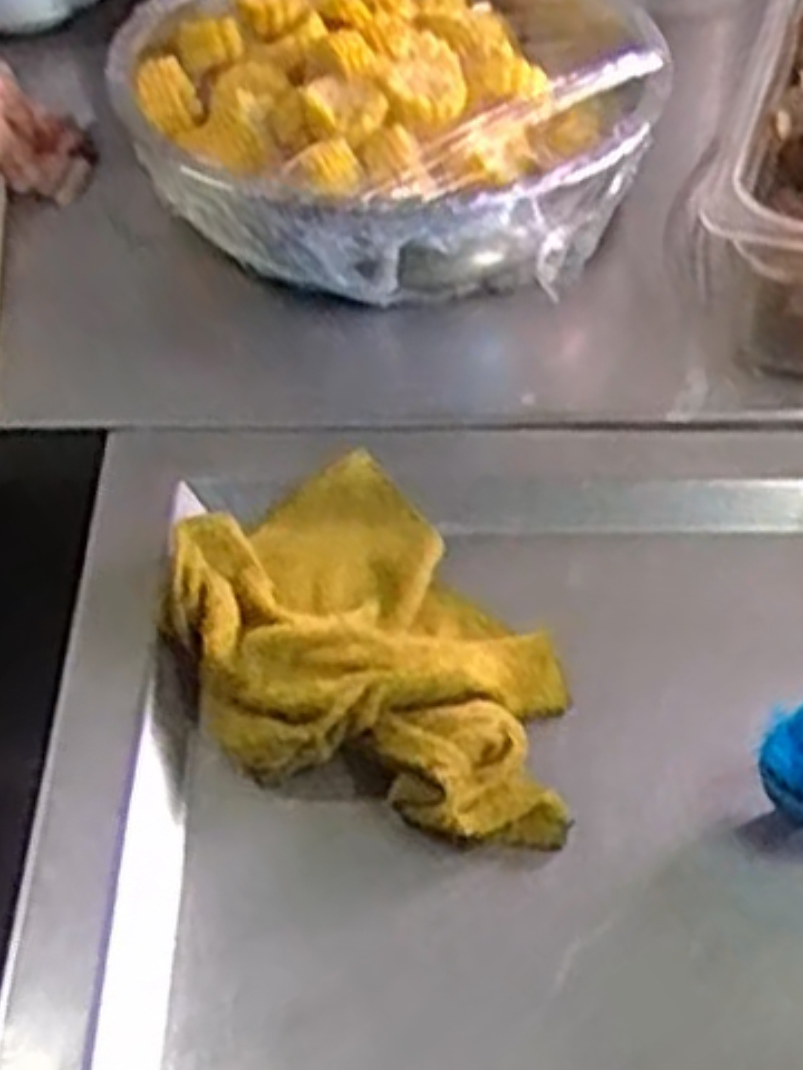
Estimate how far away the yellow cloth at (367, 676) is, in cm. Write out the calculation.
Edges: (202, 511), (539, 850)
Physical size ≈ 20.9 cm
Size in the image = √((539 − 202)² + (850 − 511)²) = 478 px
Focal length ≈ 1400 px
Depth = focal length × physical size / size in the image = 1400 × 20.9 / 478 = 61.2 cm
